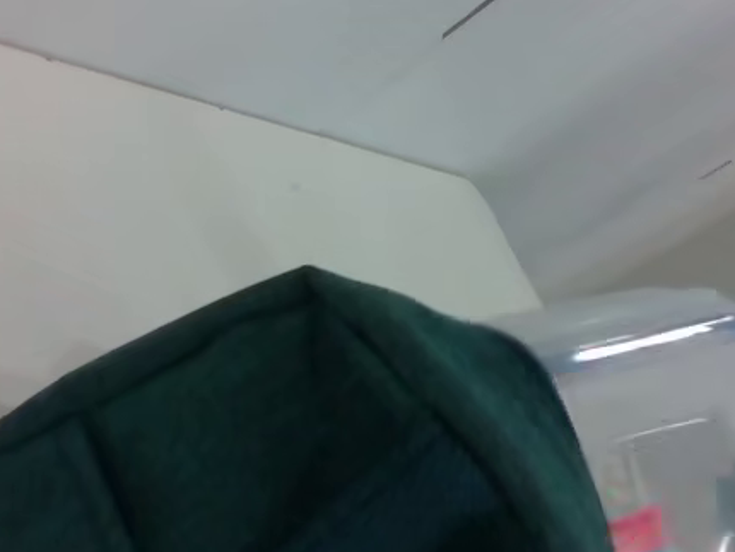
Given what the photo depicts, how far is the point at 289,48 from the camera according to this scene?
0.555 meters

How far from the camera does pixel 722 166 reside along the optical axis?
1215 mm

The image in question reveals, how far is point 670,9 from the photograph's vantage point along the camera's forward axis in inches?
28.54

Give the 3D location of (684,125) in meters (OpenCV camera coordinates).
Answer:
(0.297, -0.141, 1.002)

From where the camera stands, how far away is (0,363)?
36.2 cm

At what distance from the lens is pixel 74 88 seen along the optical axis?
48.2cm

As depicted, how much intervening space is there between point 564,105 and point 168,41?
1.295 ft

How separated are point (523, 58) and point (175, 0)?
0.966ft

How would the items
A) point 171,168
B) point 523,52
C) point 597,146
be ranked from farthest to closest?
point 597,146
point 523,52
point 171,168

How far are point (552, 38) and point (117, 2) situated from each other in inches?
12.80

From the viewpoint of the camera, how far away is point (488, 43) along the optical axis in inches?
25.67

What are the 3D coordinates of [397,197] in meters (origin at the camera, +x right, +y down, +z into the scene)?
(0.021, -0.056, 0.736)

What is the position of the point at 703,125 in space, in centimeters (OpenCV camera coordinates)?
(32.2, -14.5, 102.8)

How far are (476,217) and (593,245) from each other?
0.501 metres

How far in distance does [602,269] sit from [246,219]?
100.9cm

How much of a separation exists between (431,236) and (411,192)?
38 millimetres

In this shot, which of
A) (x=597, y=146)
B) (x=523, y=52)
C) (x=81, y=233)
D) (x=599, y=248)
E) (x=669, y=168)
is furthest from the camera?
(x=599, y=248)

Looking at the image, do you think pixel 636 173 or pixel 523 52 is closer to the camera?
pixel 523 52

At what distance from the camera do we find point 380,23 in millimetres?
570

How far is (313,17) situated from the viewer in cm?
53.7

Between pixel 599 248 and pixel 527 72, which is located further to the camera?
pixel 599 248

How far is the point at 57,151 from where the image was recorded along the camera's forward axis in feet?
1.477
